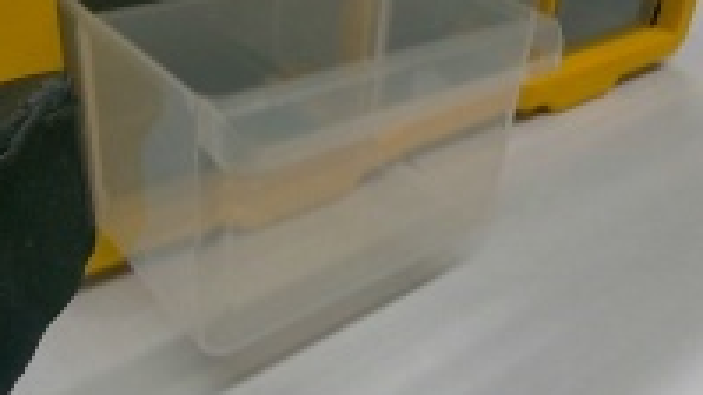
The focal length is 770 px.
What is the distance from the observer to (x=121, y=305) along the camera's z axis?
268mm

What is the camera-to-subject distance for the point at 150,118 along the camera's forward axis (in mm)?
194

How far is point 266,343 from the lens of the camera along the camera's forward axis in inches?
10.11

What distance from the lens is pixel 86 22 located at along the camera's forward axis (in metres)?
0.205

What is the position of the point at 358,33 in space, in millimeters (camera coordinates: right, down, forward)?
(3, -60, 278)

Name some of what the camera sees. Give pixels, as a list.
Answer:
- clear drawer (305, 149)

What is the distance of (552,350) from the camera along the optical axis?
26.0cm

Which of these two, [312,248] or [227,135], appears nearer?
[227,135]

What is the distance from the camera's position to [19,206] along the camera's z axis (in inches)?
3.07

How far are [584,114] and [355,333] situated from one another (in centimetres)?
21.3

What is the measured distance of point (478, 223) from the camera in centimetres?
27.4

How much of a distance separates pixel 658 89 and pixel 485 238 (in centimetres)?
20.0

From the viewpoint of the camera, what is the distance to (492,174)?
0.859 feet

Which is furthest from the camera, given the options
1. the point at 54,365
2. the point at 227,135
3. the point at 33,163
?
the point at 54,365

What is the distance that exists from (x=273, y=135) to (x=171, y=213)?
48mm

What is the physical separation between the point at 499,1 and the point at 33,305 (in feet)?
0.634

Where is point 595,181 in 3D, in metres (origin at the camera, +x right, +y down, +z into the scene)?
(0.114, -0.007, 0.352)

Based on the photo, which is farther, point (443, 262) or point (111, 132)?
point (443, 262)
